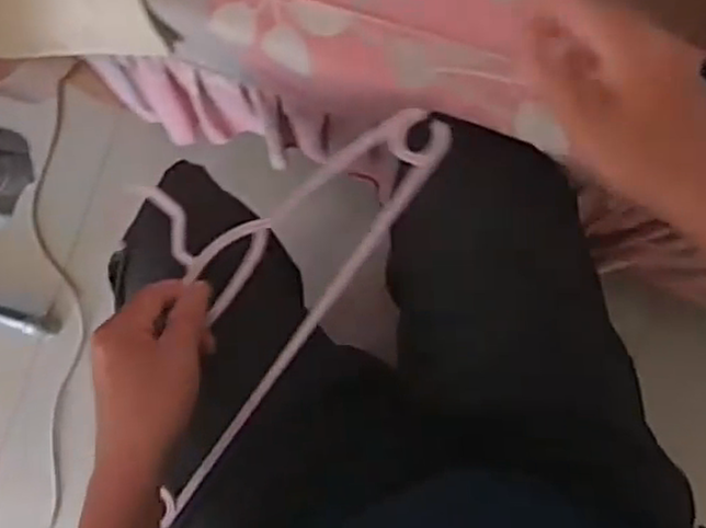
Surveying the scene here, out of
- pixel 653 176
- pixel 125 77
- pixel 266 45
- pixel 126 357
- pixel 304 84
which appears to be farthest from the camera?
pixel 125 77

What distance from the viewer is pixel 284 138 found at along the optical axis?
3.047 ft

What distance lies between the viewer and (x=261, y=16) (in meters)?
0.563

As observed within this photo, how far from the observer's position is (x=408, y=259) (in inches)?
25.33

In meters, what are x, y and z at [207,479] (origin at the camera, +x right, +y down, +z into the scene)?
(-0.108, 0.160, 0.573)

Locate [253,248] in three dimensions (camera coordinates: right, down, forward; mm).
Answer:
(-71, -11, 555)

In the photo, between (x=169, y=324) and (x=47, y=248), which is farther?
(x=47, y=248)

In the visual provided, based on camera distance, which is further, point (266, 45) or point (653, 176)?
point (266, 45)

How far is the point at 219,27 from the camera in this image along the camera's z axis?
0.568 metres

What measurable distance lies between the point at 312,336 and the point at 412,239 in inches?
5.18

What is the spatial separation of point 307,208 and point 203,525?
51.7cm

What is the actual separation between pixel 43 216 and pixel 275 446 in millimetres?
690

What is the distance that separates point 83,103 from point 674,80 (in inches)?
33.66

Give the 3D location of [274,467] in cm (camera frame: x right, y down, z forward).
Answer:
(-5.6, 14.5, 55.3)

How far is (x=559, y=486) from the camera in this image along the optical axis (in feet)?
1.753

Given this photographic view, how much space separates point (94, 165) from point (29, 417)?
1.227 ft

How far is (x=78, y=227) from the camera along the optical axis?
1093 mm

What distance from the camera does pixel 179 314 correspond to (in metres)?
0.546

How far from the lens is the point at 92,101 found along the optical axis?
3.499 feet

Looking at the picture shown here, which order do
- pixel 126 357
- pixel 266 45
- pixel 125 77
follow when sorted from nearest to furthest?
pixel 126 357 < pixel 266 45 < pixel 125 77

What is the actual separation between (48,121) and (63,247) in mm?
178

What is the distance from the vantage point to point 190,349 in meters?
0.538

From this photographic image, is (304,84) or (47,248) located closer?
(304,84)
